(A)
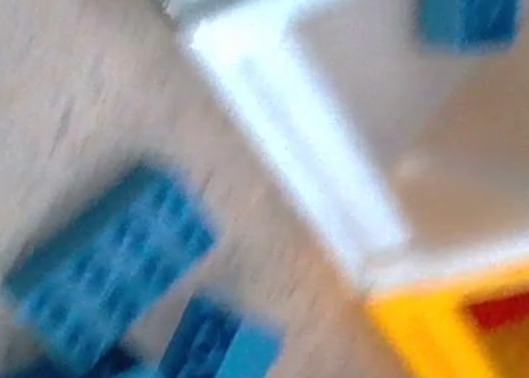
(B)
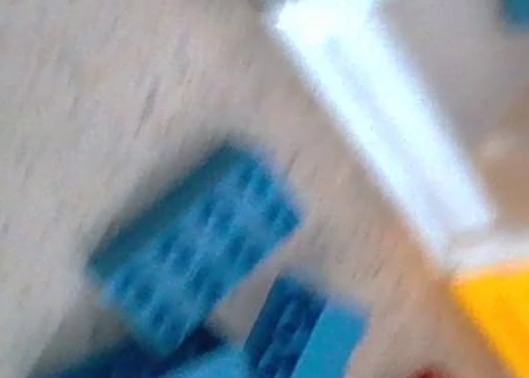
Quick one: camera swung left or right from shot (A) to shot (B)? left
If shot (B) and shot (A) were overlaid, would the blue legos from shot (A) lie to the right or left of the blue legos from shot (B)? left
